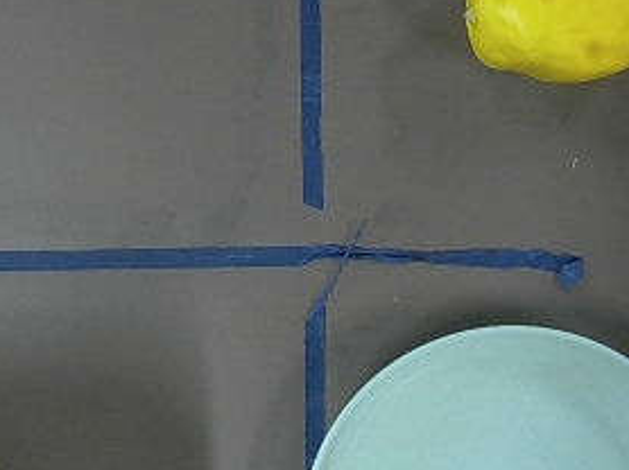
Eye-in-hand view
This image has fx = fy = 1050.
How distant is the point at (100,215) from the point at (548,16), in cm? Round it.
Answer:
23 centimetres
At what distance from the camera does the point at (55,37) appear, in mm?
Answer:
493 millimetres
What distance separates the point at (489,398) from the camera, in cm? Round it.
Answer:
52 centimetres
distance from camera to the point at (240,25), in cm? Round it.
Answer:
50 centimetres
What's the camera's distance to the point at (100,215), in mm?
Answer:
506 millimetres
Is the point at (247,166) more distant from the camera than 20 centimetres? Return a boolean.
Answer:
True
